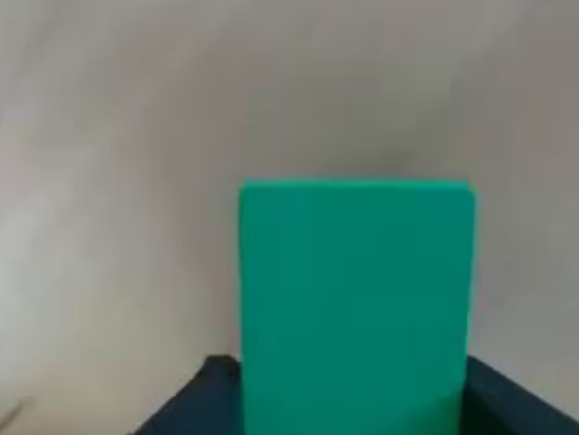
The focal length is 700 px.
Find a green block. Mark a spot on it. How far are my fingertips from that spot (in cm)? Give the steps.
Where the fingertips would meet: pixel (349, 397), depth: about 11.0 cm
Green block: pixel (357, 247), depth: about 8.5 cm
Ahead = object depth - fingertip depth = 8.5 - 11.0 = -2.5 cm
Right of the fingertips: about -0.1 cm
Down from the fingertips: about -2.2 cm
Total distance = sqrt(ahead^2 + right^2 + down^2) = sqrt((-2.5)^2 + (-0.1)^2 + (-2.2)^2) = 3.3 cm
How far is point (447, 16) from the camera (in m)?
0.09
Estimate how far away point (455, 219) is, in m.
0.08
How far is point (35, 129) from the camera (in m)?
0.10
